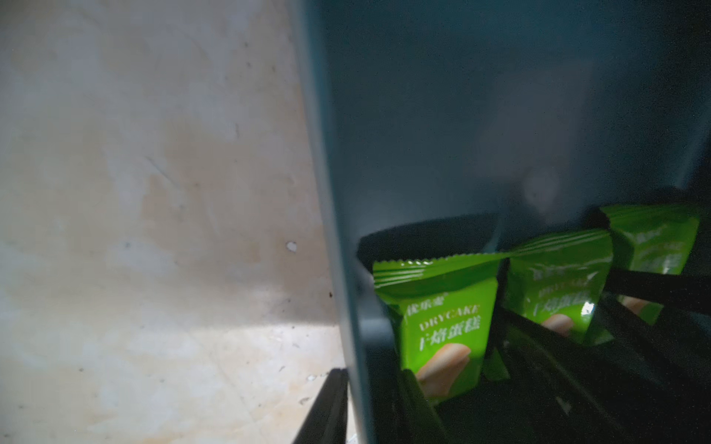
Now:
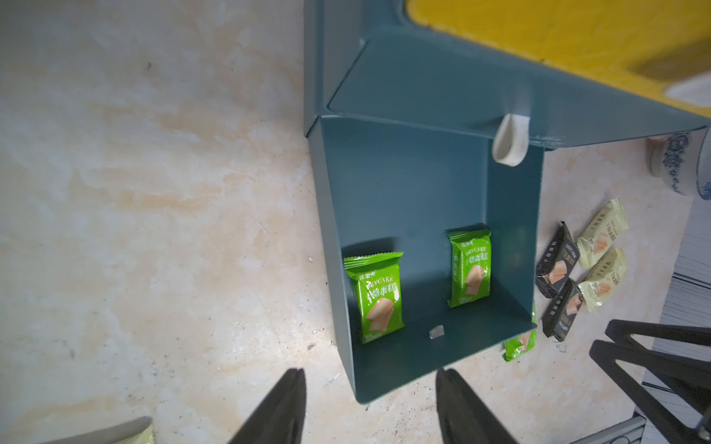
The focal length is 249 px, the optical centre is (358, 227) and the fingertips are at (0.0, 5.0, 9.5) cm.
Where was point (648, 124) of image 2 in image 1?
out of view
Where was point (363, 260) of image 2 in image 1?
[415, 269]
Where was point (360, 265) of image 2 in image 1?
[408, 279]
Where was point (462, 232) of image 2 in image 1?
[634, 207]
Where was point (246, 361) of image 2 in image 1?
[181, 430]
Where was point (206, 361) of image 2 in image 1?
[101, 436]
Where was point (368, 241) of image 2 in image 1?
[423, 224]
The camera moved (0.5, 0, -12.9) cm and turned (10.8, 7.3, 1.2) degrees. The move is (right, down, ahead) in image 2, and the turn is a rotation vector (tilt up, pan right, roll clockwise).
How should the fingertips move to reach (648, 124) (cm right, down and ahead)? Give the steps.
In image 1: out of view, so can't triangulate
Estimated depth ≈ 12.2 cm
Right of the camera ≈ 14.3 cm
Down from the camera ≈ -4.8 cm
Offset = (right, down, depth) - fingertips = (14.3, -4.8, 12.2) - (0.0, 5.0, 9.5) = (14.3, -9.8, 2.7) cm
Is that point where the fingertips would close? no
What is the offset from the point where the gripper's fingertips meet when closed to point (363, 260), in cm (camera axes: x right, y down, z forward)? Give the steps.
In image 1: (415, 269)
Lens distortion: small
With the camera's turn undone = (415, 269) rotated by (-10.8, -7.3, -1.2) degrees = (386, 317)
Disparity in y = 317 - 260 = 57 px
Pixels from centre = 317 - 227 = 90 px
Depth = (focal length · move down - pixels from centre · move ahead) / disparity = (249 · 0 - 90 · (-12.9)) / 57 = (0 - (-1161)) / 57 = 1161 / 57 = 20.4 cm
Right of the camera ≈ 0.4 cm
Down from the camera ≈ 2.5 cm
Offset = (right, down, depth) - fingertips = (0.4, 2.5, 20.4) - (0.0, 5.0, 9.5) = (0.4, -2.5, 10.9) cm
Is that point where the fingertips would close? no
